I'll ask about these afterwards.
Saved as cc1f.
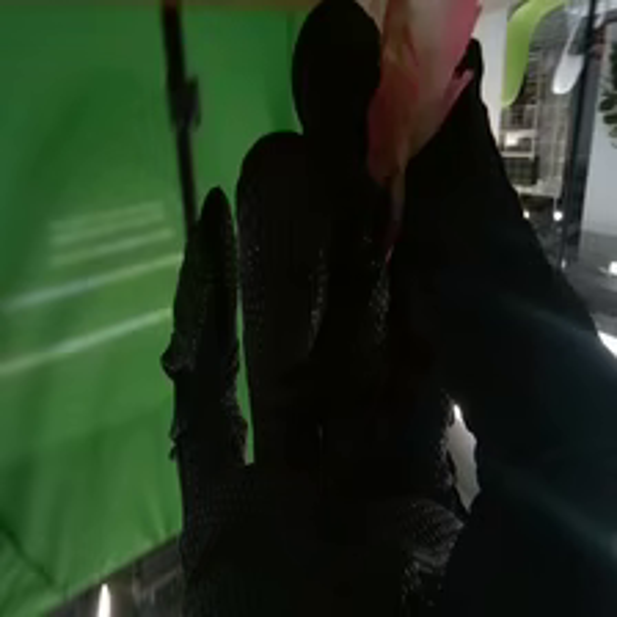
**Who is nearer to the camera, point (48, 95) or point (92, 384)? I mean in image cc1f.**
Point (48, 95).

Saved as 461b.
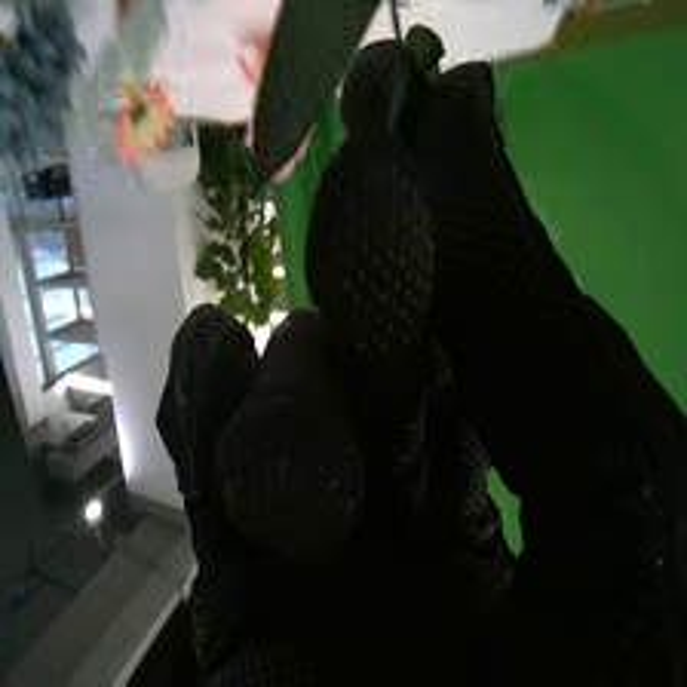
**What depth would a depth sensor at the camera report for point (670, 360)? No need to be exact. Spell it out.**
One hundred centimetres.

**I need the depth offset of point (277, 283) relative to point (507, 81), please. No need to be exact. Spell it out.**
Two hundred ten centimetres.

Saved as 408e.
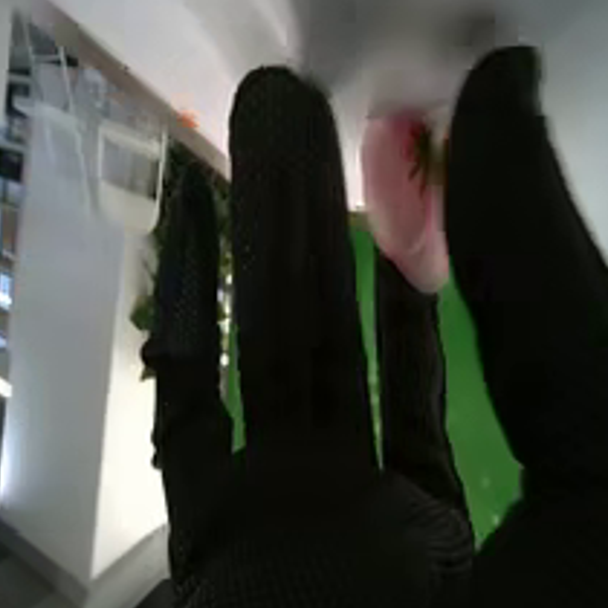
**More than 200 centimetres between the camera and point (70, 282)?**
Yep.

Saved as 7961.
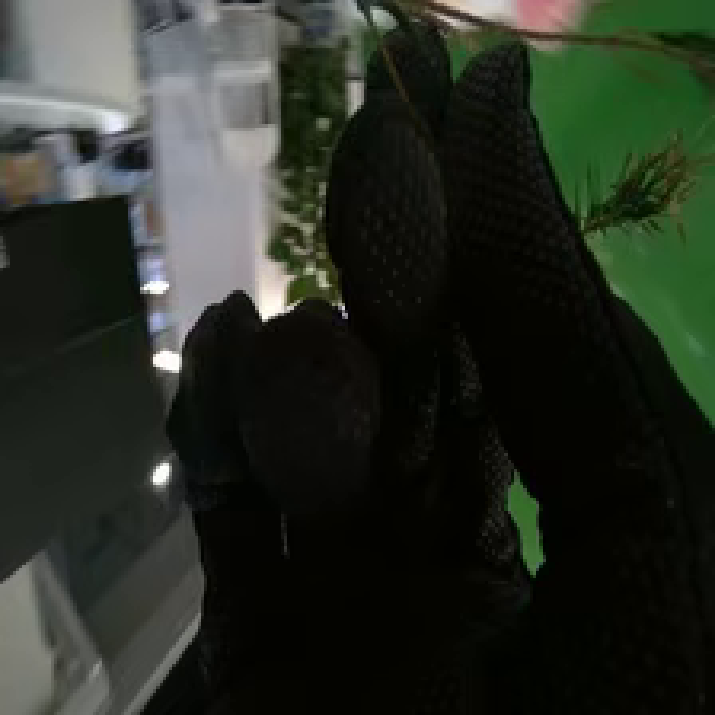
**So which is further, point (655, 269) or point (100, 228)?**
Point (655, 269).

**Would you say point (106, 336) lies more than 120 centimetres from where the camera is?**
Nope.

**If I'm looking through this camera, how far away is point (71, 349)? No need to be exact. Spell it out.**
Seventy-three centimetres.

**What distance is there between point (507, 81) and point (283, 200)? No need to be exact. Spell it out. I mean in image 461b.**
Eighty-seven centimetres.

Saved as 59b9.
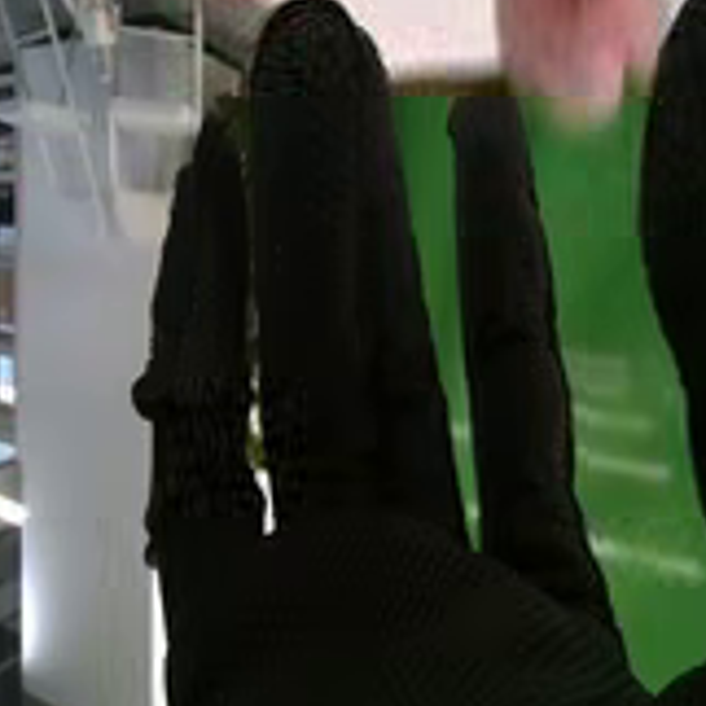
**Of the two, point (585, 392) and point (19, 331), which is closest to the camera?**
Point (585, 392).

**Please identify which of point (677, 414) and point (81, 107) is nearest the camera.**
Point (677, 414).

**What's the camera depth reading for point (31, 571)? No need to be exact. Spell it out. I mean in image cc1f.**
One hundred nine centimetres.

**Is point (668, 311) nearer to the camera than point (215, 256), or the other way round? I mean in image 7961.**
Point (668, 311).

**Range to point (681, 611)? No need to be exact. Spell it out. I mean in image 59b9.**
One hundred four centimetres.

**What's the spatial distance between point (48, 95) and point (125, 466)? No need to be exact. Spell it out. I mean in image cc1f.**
Seventy-eight centimetres.

